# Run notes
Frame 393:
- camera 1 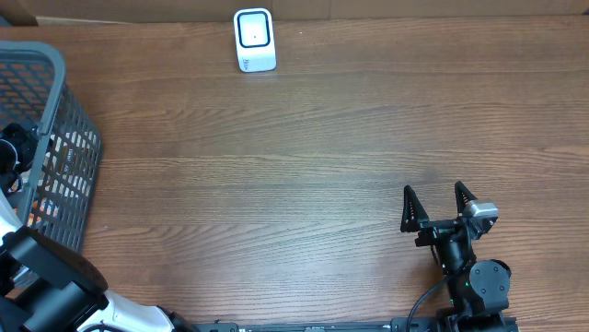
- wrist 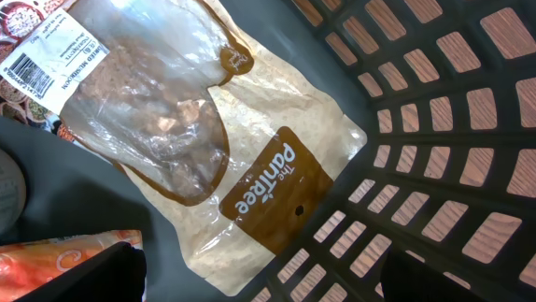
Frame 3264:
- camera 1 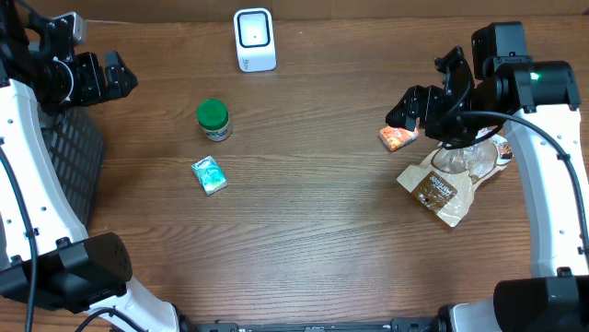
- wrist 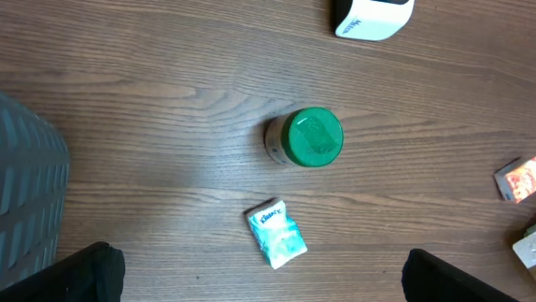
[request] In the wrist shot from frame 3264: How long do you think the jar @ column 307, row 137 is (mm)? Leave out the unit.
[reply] 93
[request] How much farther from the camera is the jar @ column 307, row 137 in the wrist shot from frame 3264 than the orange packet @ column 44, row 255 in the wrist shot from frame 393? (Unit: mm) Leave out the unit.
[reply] 165
